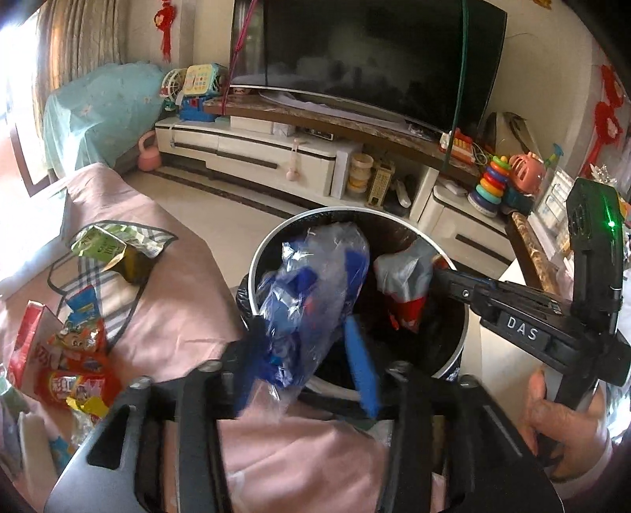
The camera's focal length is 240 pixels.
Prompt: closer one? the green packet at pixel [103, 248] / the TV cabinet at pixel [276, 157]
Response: The green packet

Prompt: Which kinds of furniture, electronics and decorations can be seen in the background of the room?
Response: A TV cabinet, a television, curtains and red hanging ornaments

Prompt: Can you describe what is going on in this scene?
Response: In a living room, a gripper is positioned near an open round bin that has plastic packaging in it, while a hand holds another black device on the right. Crumpled wrappers lie on pink fabric to the left. A large television stands on a long cabinet in the background, with toys and household items around it.

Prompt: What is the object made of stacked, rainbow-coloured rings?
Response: A ring stacking toy

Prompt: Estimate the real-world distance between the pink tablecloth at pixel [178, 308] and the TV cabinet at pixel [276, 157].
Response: 92.8 cm

